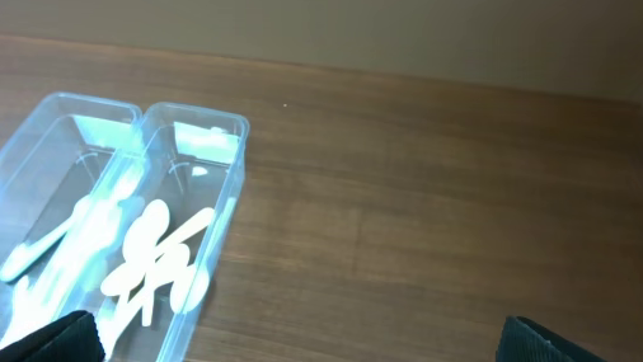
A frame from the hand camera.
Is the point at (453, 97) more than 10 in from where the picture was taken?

yes

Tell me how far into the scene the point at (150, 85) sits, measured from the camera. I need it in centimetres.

66.2 cm

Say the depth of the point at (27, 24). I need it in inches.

27.3 in

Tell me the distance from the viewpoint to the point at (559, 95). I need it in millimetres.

735 mm

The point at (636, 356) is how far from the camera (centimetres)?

47.9 cm

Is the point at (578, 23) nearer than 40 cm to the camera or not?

no

